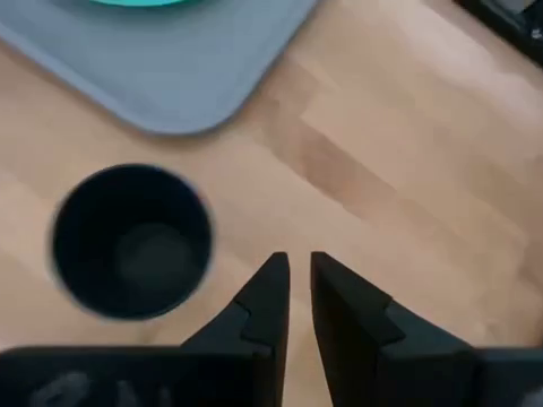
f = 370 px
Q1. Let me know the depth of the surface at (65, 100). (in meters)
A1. roughly 0.302m

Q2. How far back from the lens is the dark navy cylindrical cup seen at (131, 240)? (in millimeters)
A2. roughly 282mm

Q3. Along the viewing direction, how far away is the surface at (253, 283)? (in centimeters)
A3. roughly 8.1cm

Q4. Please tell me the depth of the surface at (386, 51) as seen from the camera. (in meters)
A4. roughly 0.370m

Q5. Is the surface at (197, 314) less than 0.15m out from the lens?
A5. no

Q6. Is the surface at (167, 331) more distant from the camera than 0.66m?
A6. no

